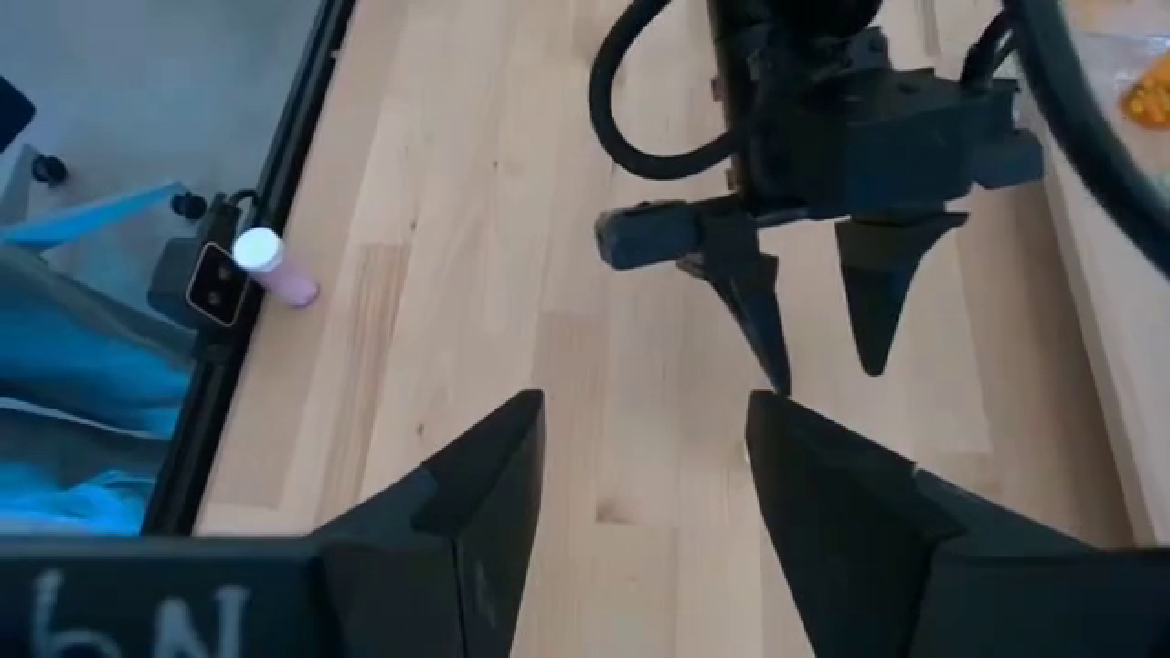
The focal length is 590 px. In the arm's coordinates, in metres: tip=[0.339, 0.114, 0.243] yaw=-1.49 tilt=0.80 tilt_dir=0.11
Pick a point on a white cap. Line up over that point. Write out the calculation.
White cap: at (258, 249)
Where the gripper would land: (618, 539)
Offset right in the picture: about -0.207 m
Offset up in the picture: about 0.152 m
Picture right, in the arm's axes = (cos(yaw), sin(yaw)) = (cos(-1.49), sin(-1.49)) = (0.081, -0.997)
Picture up, in the arm's axes = (-sin(yaw), cos(yaw)) = (0.997, 0.081)
Move = offset right * picture right + offset up * picture up = -0.207 * (0.081, -0.997) + 0.152 * (0.997, 0.081) = (0.135, 0.219) m
New position = tip + move = (0.339, 0.114) + (0.135, 0.219) = (0.474, 0.333) m
Length of the move = sqrt(0.135^2 + 0.219^2) = 0.257 m
Lined up before the move (within 0.02 m)? 0.257 >= 0.02, so no
